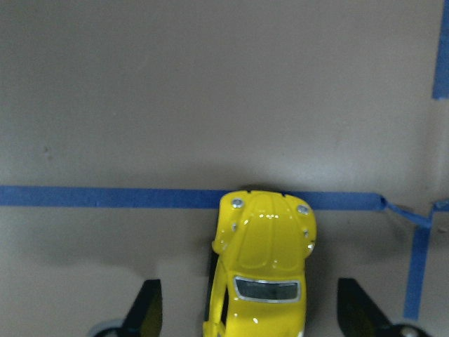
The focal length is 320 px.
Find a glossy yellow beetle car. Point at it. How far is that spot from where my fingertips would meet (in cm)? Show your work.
Where the fingertips would meet: at (251, 286), depth: about 16.0 cm
Glossy yellow beetle car: at (265, 235), depth: about 14.5 cm
Forward = object depth - fingertip depth = 14.5 - 16.0 = -1.5 cm
Right of the fingertips: about 0.5 cm
Down from the fingertips: about -2.8 cm
Total distance = sqrt(forward^2 + right^2 + down^2) = sqrt((-1.5)^2 + 0.5^2 + (-2.8)^2) = 3.2 cm
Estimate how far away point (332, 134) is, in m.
0.172
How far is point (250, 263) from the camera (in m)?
0.143
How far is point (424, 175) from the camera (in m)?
0.182
